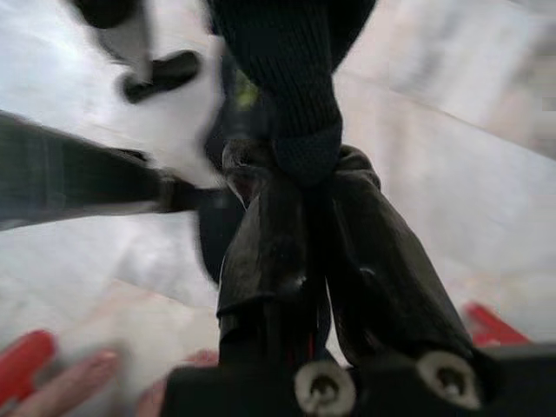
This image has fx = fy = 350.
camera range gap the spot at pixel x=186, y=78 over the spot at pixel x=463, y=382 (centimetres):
65.6
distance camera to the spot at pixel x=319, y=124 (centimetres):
6.8
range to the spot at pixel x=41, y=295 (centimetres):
76.5
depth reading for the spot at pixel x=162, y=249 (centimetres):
76.5
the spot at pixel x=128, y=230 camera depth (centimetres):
75.7
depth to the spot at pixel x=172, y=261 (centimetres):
76.8
